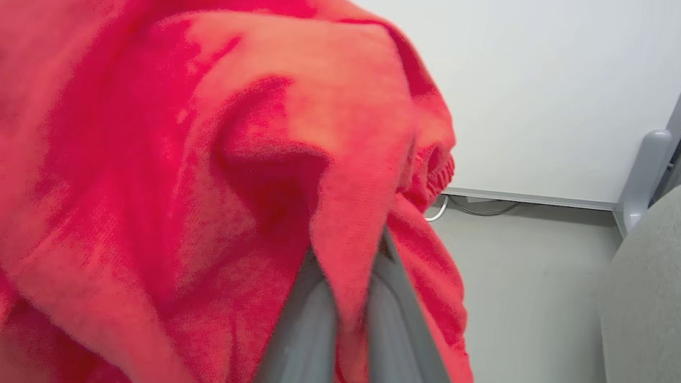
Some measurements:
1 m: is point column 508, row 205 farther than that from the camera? No
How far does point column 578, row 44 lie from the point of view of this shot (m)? 0.495 m
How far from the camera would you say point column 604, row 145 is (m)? 0.572 m
